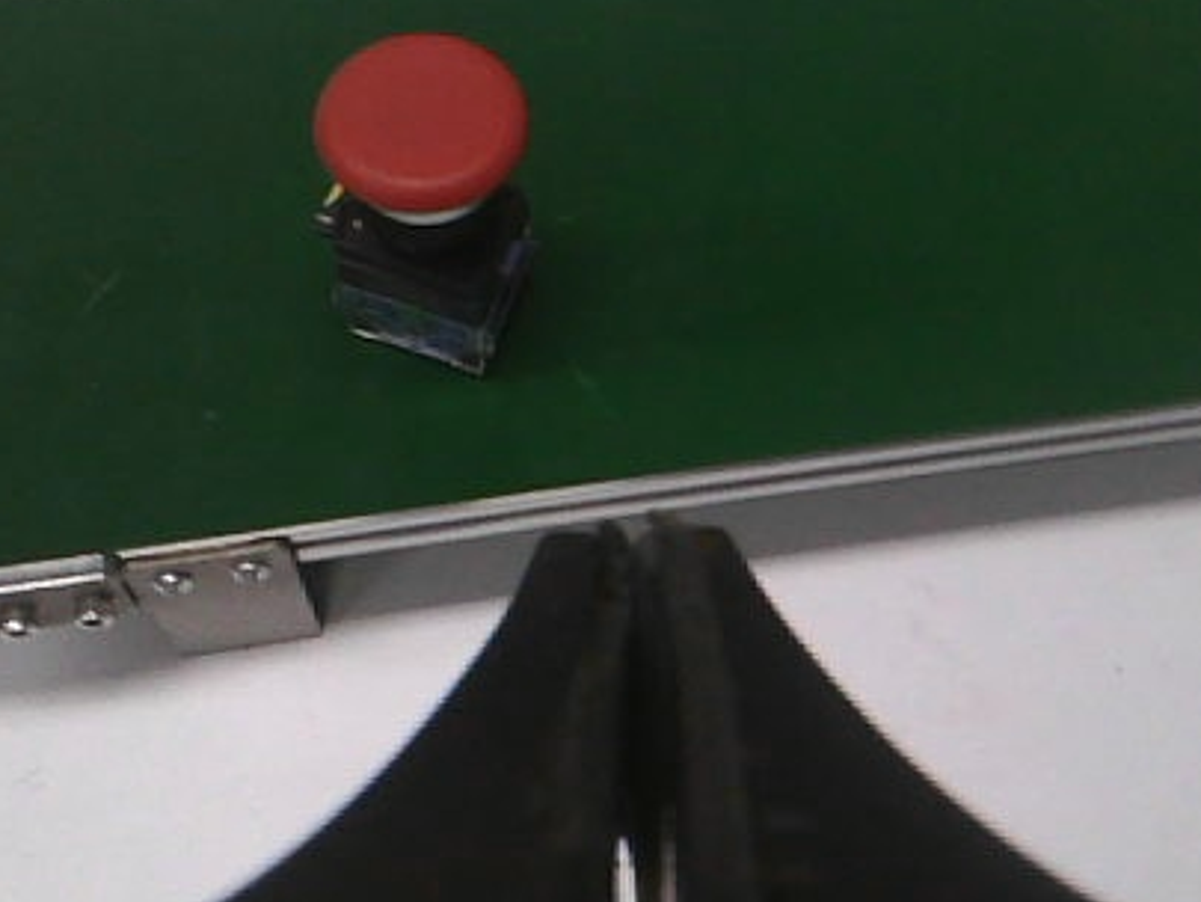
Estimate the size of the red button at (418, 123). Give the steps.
Real span ≈ 3.7 cm
Edge pixels: (315, 123), (526, 123)
Apparent span = 526 − 315 = 211 px
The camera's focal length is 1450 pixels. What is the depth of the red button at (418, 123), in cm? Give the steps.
Distance = focal length × real span ÷ apparent span = 1450 × 3.7 ÷ 211 = 25.4 cm
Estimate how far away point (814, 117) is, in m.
0.354
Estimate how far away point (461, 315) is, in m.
0.296
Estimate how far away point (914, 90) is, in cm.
36.0
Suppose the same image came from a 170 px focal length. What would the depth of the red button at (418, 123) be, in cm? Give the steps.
Distance = focal length × real span ÷ apparent span = 170 × 3.7 ÷ 211 = 3.0 cm
